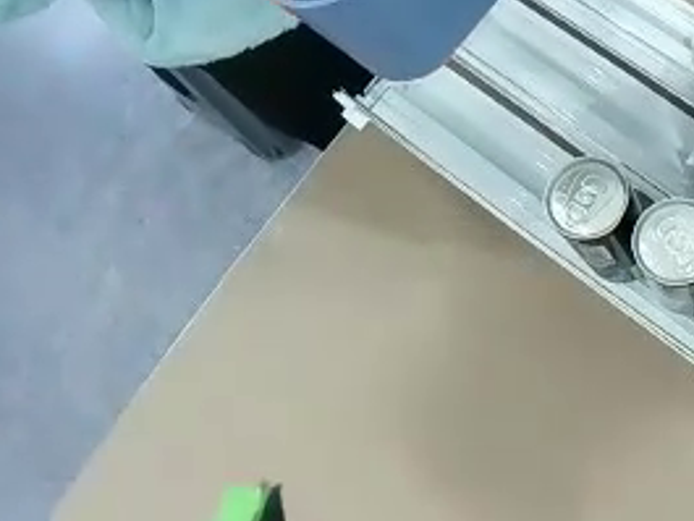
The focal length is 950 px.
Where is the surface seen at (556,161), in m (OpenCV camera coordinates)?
(0.152, -0.073, 0.673)

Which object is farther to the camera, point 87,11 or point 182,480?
point 87,11

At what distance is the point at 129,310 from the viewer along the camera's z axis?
6.133 feet

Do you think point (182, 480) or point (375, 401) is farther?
point (182, 480)

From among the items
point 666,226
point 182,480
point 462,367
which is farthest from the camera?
point 182,480

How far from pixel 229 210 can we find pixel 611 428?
1302mm

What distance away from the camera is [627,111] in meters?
0.660

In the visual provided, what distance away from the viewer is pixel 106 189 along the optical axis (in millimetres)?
1966

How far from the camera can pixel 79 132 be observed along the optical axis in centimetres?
203.6

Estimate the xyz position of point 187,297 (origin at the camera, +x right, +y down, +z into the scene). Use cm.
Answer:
(-31.3, 7.2, 182.5)

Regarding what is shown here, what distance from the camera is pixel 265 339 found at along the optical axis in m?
0.738

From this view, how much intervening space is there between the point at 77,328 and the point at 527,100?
143.0cm

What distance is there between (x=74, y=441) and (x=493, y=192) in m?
1.405

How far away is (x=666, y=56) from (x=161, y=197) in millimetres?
1393

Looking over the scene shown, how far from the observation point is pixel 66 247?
1.972 meters

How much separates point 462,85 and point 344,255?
16.0 cm

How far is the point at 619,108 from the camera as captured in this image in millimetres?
663

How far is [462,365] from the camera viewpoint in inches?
26.39

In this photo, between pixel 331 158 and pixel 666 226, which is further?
pixel 331 158

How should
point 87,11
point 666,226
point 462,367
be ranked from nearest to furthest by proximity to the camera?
point 666,226 < point 462,367 < point 87,11

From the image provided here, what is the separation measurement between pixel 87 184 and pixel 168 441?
1340mm

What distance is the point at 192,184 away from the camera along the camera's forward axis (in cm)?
188.5

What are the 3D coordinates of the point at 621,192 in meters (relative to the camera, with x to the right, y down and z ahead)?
(0.159, -0.039, 0.528)
